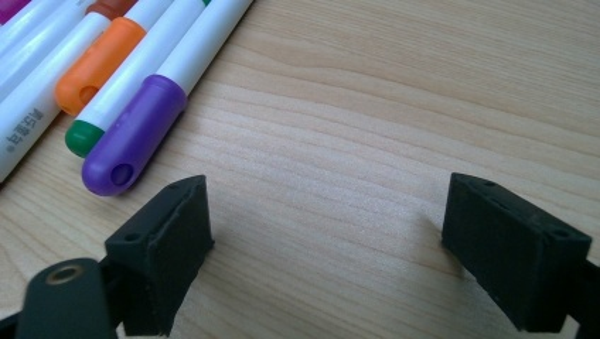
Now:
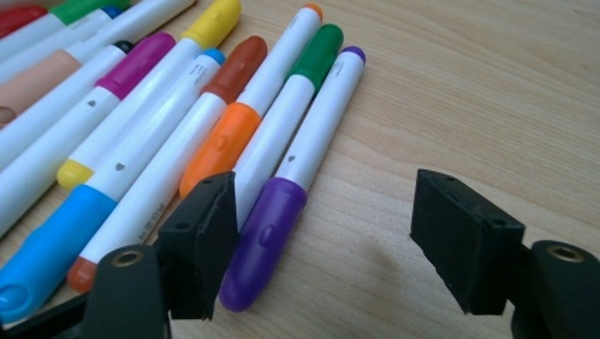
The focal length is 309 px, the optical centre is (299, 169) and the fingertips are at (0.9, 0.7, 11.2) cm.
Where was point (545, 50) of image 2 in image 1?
out of view
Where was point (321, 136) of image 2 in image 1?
[206, 43]
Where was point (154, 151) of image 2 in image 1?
[33, 67]
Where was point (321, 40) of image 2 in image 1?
out of view
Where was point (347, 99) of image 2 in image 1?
[239, 14]
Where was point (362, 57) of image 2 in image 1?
out of view
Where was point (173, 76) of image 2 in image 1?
[59, 2]
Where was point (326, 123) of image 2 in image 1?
[212, 32]
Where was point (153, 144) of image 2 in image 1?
[31, 62]
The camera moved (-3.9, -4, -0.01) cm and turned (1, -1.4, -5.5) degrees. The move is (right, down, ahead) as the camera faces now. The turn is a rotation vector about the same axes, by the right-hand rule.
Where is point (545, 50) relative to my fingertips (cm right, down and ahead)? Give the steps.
Match in image 1: out of view, so can't triangulate
Depth by eye: about 18.1 cm
Right of the camera: about 14.6 cm
Down from the camera: about -7.1 cm
From the fingertips = (right, down, depth) - fingertips = (14.6, -7.1, 18.1) - (0.9, 0.7, 11.2) = (13.7, -7.8, 6.9) cm
Between the fingers? no
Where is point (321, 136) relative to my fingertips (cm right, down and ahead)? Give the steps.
Match in image 1: (206, 43)
Lens distortion: small
With the camera's turn undone = (206, 43) rotated by (-1, 1.4, 5.5) degrees = (227, 42)
Parallax in x = 227 - 321 = -94 px
Pixels from centre = 227 - 299 = -72 px
Depth = (focal length * move right - pixels from centre * move ahead) / parallax = (309 * (-3.9) - (-72) * (-0.01)) / (-94) = (-1205.1 - 0.72) / (-94) = -1205.82 / (-94) = 12.8 cm
Right of the camera = (x - centre x) * depth / focal length = (321 - 299) * 12.8 / 309 = 0.9 cm
Down from the camera = (y - centre y) * depth / focal length = (136 - 169) * 12.8 / 309 = -1.4 cm
From the fingertips = (right, down, depth) - fingertips = (0.9, -1.4, 12.8) - (0.9, 0.7, 11.2) = (0.0, -2.1, 1.6) cm
Between the fingers? no
